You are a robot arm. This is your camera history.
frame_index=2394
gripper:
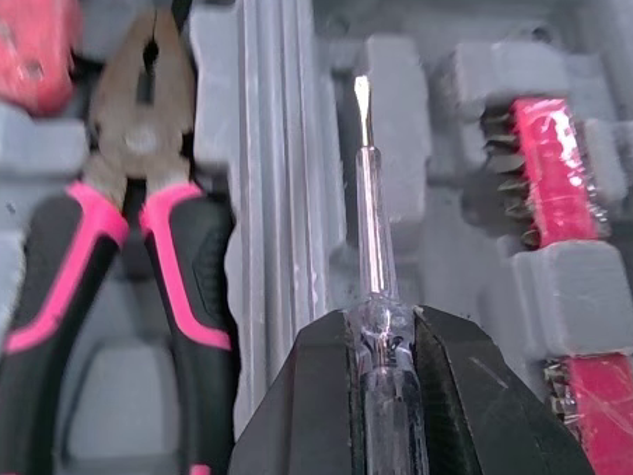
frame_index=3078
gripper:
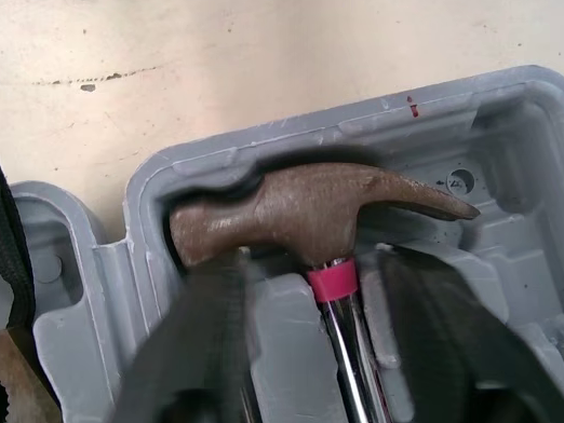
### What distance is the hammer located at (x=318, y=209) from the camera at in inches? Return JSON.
{"value_in": 3.9}

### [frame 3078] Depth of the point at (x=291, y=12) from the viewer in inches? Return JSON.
{"value_in": 5.0}

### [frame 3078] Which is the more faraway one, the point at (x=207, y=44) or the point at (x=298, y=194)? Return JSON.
{"value": "point at (x=207, y=44)"}

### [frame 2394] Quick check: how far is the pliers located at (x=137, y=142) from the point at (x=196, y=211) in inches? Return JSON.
{"value_in": 1.1}

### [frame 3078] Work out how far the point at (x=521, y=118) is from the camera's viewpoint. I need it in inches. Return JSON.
{"value_in": 4.3}

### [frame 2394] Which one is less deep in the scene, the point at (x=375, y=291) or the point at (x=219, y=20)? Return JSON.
{"value": "point at (x=375, y=291)"}

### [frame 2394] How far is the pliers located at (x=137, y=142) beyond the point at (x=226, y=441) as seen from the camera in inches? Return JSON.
{"value_in": 1.1}

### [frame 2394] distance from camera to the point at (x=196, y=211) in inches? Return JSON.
{"value_in": 5.5}

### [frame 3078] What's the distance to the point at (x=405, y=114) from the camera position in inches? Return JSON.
{"value_in": 4.1}

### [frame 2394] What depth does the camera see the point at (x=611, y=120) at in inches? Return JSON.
{"value_in": 6.7}

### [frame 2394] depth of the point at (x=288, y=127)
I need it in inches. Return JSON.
{"value_in": 5.9}

